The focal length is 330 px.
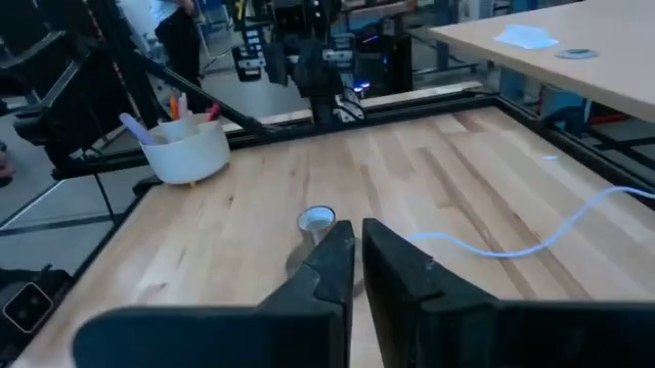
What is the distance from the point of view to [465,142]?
1.953ft

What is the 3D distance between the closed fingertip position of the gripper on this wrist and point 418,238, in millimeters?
316

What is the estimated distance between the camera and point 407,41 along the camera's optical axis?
2.628 m

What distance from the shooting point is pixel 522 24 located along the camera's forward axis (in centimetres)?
108.0

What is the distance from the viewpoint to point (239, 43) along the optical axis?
0.488 meters

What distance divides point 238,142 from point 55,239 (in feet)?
6.139

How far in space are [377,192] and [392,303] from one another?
1.428 ft

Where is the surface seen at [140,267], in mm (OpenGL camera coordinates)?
(-255, -112, -447)

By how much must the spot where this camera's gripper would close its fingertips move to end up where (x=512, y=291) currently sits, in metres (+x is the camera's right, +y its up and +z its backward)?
(0.168, -0.085, -0.210)

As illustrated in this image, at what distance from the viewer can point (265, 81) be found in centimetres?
51.7

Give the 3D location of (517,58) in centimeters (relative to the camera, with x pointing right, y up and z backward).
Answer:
(43.9, 29.4, -76.4)

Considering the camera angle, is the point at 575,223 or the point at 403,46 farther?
the point at 403,46

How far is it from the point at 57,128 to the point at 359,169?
0.683 meters

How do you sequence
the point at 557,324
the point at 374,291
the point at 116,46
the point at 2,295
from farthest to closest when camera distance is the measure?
the point at 116,46 > the point at 2,295 > the point at 374,291 > the point at 557,324

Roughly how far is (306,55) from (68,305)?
1.470 ft

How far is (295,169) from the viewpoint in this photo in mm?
620

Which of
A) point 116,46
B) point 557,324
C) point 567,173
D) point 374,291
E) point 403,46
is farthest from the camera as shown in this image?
point 403,46

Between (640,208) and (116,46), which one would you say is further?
(116,46)

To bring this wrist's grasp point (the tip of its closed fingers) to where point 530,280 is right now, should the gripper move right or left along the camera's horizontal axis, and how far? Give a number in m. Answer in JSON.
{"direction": "right", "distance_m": 0.190}

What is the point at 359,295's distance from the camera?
0.347 metres

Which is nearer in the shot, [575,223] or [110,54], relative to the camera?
[575,223]

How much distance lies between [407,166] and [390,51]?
2.273 m

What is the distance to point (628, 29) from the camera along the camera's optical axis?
815 mm

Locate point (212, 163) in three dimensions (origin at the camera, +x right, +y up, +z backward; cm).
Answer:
(-21.8, 4.1, -62.1)

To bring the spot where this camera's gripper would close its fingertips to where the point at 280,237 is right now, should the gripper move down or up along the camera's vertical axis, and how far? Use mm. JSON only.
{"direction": "down", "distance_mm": 53}

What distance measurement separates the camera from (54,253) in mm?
1795

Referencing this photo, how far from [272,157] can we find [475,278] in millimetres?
454
